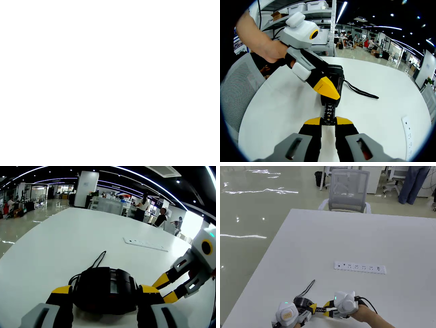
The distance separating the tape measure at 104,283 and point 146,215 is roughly 362 cm.
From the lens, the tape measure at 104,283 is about 8 cm away.
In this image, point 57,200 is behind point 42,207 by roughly 120 cm.
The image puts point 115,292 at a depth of 8 cm.
